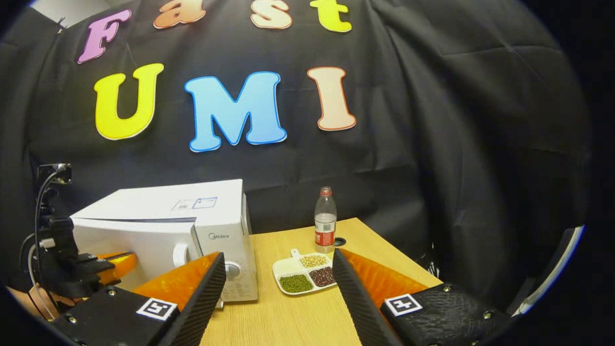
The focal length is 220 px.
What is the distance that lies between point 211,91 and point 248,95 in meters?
0.137

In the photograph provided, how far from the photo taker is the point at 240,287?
33.8 cm

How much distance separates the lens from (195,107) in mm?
643

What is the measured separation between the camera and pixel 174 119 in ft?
2.042

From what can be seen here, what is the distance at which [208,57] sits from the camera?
0.632m

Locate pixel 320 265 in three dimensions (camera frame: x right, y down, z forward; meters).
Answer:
(0.041, 0.269, 0.502)

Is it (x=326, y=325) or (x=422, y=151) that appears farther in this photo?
(x=422, y=151)

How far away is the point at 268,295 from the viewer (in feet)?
1.295

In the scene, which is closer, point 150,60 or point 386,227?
point 150,60

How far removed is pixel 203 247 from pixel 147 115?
0.615 meters

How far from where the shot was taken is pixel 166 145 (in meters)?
0.623

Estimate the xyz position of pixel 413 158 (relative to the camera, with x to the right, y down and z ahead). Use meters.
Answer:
(0.490, -0.070, 0.890)

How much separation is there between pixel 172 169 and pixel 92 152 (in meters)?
0.387

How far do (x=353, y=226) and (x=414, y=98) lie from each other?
0.666 meters

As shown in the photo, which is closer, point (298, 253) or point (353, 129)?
point (298, 253)

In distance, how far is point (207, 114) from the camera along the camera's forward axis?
2.167ft

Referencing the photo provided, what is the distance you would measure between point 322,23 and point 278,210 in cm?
95.8

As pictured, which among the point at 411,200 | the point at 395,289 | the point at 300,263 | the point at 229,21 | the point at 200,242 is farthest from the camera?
the point at 411,200

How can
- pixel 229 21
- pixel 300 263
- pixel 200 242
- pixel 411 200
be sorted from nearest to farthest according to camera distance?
1. pixel 200 242
2. pixel 300 263
3. pixel 229 21
4. pixel 411 200

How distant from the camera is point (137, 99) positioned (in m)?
0.557

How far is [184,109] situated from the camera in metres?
0.631

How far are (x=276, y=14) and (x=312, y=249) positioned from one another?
42.32 inches

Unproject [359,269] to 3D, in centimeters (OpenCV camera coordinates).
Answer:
(3.4, 6.7, 11.7)
